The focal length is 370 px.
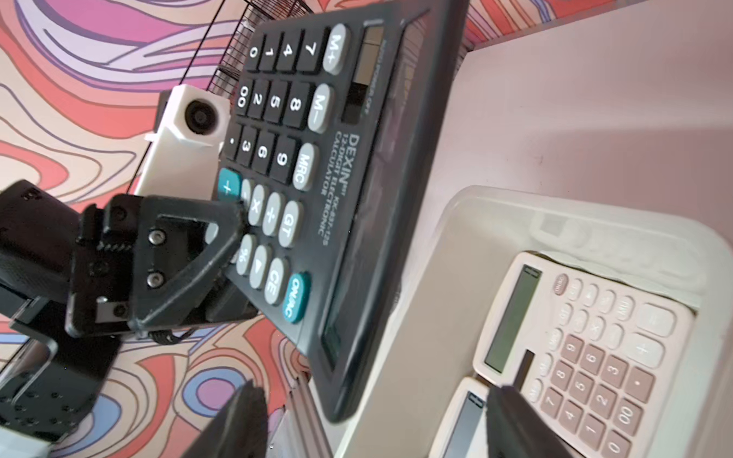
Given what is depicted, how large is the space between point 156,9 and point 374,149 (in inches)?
24.56

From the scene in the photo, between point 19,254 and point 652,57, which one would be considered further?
point 652,57

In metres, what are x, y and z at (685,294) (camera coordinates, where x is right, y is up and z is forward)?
(0.222, -0.042, 0.249)

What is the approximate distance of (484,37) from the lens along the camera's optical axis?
2.309 feet

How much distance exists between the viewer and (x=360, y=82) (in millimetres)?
127

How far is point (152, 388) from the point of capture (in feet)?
2.294

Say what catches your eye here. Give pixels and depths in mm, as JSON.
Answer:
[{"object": "calculator", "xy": [331, 190], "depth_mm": 132}]

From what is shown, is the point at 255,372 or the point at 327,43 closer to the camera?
the point at 327,43

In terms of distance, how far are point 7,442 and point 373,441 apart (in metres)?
0.279

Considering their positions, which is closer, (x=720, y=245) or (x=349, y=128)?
(x=349, y=128)

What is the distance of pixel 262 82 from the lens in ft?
0.573

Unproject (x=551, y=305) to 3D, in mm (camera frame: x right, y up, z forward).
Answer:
(169, -63, 332)

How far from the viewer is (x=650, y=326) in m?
0.260

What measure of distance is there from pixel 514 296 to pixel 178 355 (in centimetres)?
61.2

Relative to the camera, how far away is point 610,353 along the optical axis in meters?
0.277

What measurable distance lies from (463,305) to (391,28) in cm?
29.7

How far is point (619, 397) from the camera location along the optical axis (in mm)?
262

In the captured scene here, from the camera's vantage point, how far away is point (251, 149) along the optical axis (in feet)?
0.578
